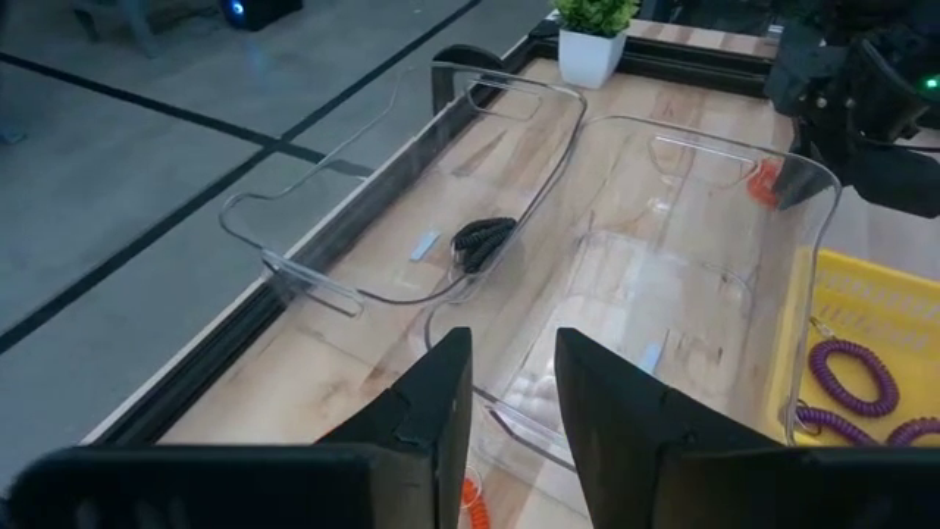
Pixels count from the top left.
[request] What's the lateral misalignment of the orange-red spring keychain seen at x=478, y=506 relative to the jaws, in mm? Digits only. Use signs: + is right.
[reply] -8
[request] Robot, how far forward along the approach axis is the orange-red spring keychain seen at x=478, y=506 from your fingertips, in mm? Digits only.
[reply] 112
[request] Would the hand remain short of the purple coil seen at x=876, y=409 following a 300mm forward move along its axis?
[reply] nope
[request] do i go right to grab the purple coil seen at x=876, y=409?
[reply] yep
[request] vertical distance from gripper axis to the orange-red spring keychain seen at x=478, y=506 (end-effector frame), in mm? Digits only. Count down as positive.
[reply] 165
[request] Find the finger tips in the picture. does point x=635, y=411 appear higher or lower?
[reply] lower
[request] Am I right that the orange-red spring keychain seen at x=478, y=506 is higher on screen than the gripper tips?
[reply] nope
